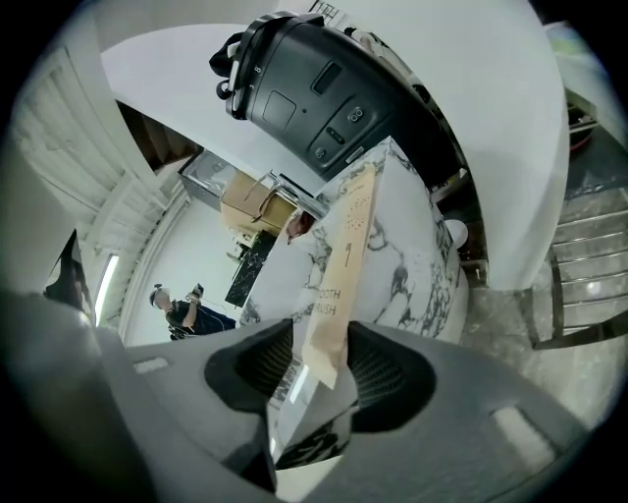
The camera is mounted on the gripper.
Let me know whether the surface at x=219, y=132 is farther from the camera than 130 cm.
No
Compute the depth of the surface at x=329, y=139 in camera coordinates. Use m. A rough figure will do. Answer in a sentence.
The surface at x=329, y=139 appears at a camera distance of 0.54 m.
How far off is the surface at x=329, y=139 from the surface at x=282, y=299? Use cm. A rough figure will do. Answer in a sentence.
A string stretched from the surface at x=282, y=299 to the surface at x=329, y=139 would measure 66 cm.
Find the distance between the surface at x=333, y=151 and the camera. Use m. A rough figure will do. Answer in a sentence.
In this image, the depth of the surface at x=333, y=151 is roughly 0.59 m.
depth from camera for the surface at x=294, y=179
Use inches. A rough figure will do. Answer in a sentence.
In this image, the depth of the surface at x=294, y=179 is roughly 34 in.
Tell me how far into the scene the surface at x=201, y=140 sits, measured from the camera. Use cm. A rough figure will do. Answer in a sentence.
From where the picture was taken, the surface at x=201, y=140 is about 63 cm away.
